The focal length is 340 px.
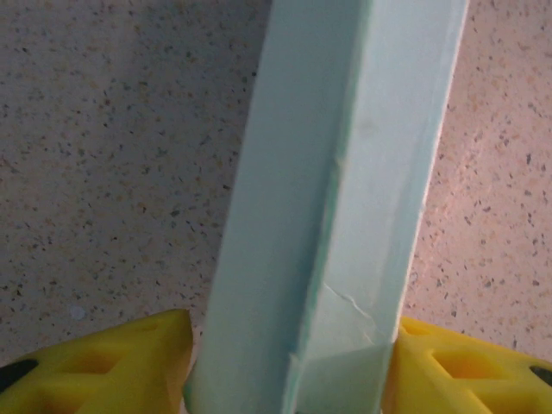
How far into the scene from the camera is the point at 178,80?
0.564 ft

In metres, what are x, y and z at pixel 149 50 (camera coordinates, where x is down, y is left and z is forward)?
(-0.080, 0.065, 0.172)

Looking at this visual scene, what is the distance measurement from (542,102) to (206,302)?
0.20 meters

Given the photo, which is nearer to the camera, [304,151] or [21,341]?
[304,151]

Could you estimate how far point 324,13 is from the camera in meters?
0.07

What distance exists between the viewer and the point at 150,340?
72 millimetres

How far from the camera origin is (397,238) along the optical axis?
0.07 m

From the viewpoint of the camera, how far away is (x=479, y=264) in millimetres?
173

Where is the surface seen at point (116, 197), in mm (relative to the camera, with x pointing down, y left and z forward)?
(-5, 82, 172)

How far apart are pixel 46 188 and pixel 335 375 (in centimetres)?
17.3

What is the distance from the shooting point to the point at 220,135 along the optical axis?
172 millimetres

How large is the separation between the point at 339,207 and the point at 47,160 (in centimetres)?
17.0

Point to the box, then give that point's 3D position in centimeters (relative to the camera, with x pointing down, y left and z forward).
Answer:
(345, 172), at (-0.7, -1.4, 6.6)

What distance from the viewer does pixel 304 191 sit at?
0.07 metres

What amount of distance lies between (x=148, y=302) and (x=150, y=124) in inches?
3.60

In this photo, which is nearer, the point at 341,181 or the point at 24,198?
the point at 341,181

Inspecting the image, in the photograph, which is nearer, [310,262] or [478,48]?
[310,262]

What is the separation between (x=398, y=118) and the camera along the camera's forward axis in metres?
0.07
